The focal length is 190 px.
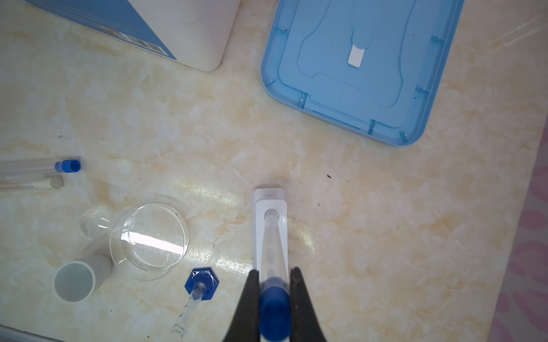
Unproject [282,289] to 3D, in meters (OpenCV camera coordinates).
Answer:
(0.004, 0.046, 0.080)

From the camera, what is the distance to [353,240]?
0.28 metres

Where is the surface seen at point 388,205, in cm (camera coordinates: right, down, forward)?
(17.2, 4.7, 28.4)

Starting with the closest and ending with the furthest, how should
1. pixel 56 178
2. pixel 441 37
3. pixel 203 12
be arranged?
pixel 203 12 → pixel 56 178 → pixel 441 37

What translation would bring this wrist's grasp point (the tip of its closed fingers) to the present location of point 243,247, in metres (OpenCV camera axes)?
(-0.039, 0.048, 0.173)

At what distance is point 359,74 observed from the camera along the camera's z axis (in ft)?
0.90

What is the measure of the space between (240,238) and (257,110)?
16.8 centimetres

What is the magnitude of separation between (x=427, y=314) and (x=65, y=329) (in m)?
0.50

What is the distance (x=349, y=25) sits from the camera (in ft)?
0.90

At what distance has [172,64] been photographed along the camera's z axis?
0.26 metres

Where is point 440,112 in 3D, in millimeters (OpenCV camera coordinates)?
(255, -85, 290)

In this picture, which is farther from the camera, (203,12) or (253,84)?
(253,84)

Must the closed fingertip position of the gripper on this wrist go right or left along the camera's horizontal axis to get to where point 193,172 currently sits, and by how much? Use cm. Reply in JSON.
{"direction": "left", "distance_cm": 10.6}

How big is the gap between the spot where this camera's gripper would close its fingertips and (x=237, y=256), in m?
0.19

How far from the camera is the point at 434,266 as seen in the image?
0.29 metres

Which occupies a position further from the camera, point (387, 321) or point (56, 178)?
point (387, 321)

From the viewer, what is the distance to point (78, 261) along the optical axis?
216 mm

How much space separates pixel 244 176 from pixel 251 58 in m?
0.15

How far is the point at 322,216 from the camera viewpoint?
27.6 cm

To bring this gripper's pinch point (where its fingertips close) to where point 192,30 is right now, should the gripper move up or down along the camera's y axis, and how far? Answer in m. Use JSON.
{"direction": "up", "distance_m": 0.168}

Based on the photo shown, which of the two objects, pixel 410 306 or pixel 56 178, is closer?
pixel 56 178

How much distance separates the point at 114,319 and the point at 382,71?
48.6 cm

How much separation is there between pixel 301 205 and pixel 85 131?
0.992 feet

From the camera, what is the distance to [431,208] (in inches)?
11.40

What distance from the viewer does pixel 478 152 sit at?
29.5 centimetres

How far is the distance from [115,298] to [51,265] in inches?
3.53

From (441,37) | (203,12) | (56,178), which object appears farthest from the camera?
(441,37)
